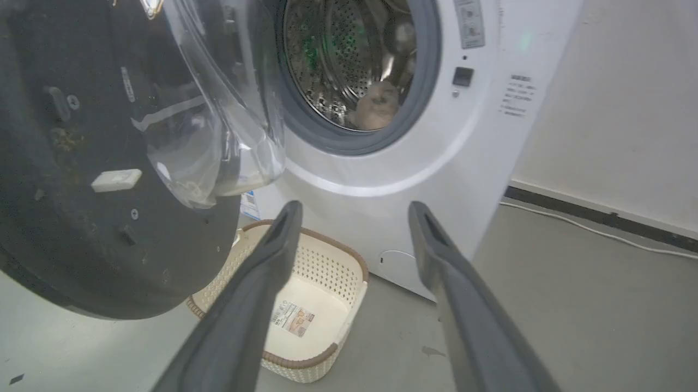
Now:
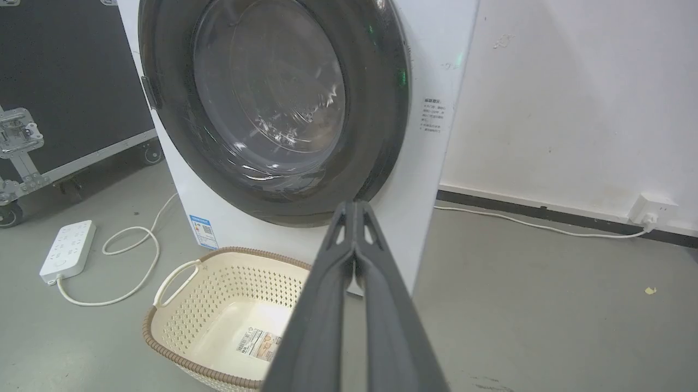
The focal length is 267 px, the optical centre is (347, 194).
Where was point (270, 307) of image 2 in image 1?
[305, 283]
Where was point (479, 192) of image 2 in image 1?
[539, 189]
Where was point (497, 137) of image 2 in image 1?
[572, 129]
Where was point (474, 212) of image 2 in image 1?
[530, 210]
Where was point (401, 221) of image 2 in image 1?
[457, 215]
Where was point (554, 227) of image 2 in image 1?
[623, 238]
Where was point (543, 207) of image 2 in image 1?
[613, 213]
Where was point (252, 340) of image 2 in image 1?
[286, 313]
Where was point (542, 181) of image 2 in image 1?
[618, 184]
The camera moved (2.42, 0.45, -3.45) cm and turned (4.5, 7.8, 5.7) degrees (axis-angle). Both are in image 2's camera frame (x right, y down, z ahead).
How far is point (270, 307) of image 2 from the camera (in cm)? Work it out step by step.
Same point in image 1: (305, 283)
Lens distortion: small
Corrected for the turn = (305, 283) rotated by (-4.5, -7.8, -5.7) degrees = (276, 316)
Disparity in y = 316 - 307 = 9 px, too small to triangulate
Estimated depth ~ 62.8 cm
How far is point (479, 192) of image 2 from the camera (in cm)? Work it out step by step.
Same point in image 1: (539, 189)
Lens distortion: small
Corrected for the turn = (539, 189) rotated by (-4.5, -7.8, -5.7) degrees = (488, 194)
Disparity in x = 488 - 479 = 9 px, too small to triangulate
Estimated depth ~ 96.0 cm
